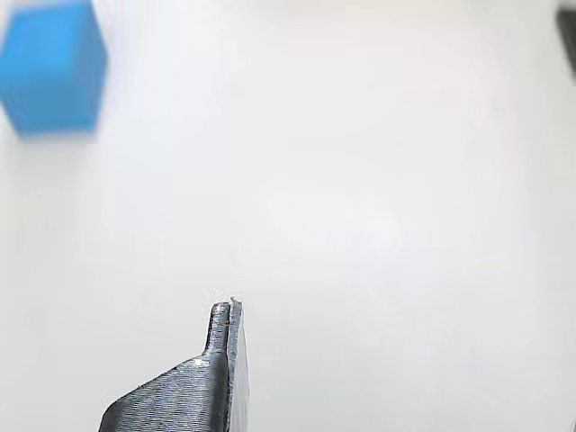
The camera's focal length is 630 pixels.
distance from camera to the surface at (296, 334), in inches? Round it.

10 in

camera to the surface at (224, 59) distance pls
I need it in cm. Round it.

30 cm

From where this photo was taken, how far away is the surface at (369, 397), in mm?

240 mm

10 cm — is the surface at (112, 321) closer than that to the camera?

no

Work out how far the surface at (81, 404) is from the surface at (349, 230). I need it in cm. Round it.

14 cm

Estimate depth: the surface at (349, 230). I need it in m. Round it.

0.27 m

